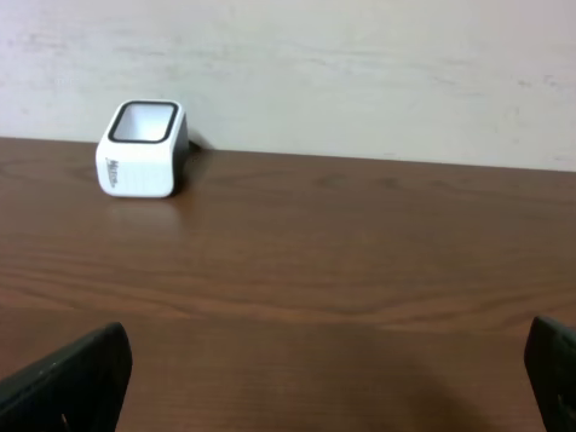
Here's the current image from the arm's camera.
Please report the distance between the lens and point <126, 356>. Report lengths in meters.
Approx. 0.096 meters
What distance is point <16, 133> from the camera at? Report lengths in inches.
Approx. 24.9 inches
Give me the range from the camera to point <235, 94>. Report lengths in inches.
Approx. 22.5 inches
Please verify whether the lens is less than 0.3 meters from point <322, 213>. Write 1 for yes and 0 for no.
0
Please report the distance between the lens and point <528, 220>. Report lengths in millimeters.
Approx. 451 millimeters
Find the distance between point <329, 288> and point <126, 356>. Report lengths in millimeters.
Approx. 270 millimeters
